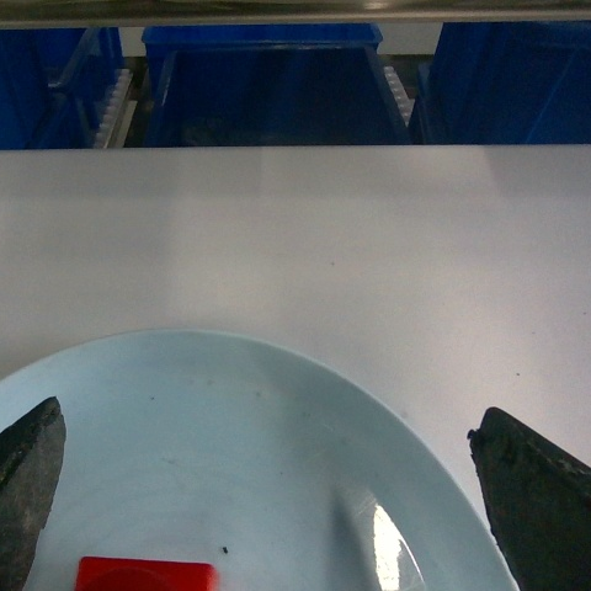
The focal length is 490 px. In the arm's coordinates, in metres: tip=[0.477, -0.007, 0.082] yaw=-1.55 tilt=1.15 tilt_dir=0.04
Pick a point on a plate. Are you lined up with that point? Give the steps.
Plate: at (229, 443)
Spot straight below the gripper: (261, 496)
Offset right in the picture ≈ -0.010 m
Offset up in the picture ≈ 0.016 m
Picture right, in the arm's axes = (cos(yaw), sin(yaw)) = (cos(-1.55), sin(-1.55)) = (0.021, -1.000)
Picture up, in the arm's axes = (-sin(yaw), cos(yaw)) = (1.000, 0.021)
Move = offset right · picture right + offset up · picture up = -0.010 · (0.021, -1.000) + 0.016 · (1.000, 0.021) = (0.016, 0.010) m
Target = tip + move = (0.477, -0.007) + (0.016, 0.010) = (0.493, 0.003) m
Length of the move = √(0.016² + 0.010²) = 0.019 m
Lined up (within 0.02 m)? 0.019 < 0.02, so yes
